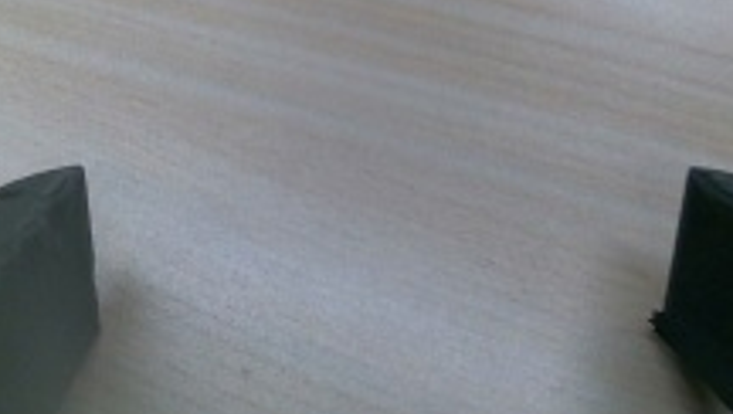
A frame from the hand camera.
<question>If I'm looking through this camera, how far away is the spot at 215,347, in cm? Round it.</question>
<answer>10cm</answer>
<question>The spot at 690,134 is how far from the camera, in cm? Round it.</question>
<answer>12cm</answer>
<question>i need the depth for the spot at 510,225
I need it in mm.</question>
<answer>115mm</answer>
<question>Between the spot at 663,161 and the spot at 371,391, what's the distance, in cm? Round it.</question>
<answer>6cm</answer>
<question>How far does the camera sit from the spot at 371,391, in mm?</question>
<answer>103mm</answer>
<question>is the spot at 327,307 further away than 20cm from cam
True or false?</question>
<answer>false</answer>
